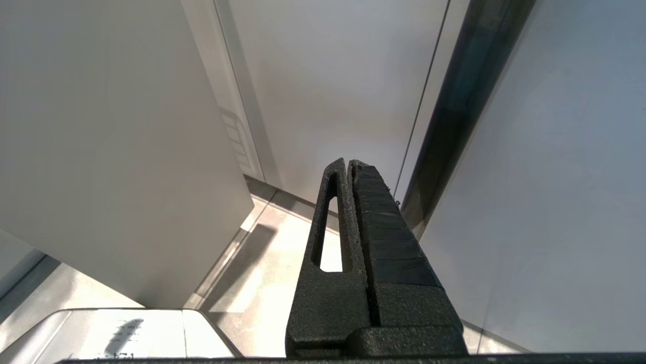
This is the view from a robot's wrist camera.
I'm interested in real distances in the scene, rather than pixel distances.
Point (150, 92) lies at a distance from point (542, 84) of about 41.1cm.
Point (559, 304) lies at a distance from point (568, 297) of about 2.7cm.
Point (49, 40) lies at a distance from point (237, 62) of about 26.8cm.
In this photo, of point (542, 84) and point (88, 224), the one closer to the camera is point (542, 84).
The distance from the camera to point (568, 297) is 44.7cm.
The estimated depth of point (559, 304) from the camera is 46.8cm.
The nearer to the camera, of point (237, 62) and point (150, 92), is point (150, 92).
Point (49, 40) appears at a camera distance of 28.1cm.
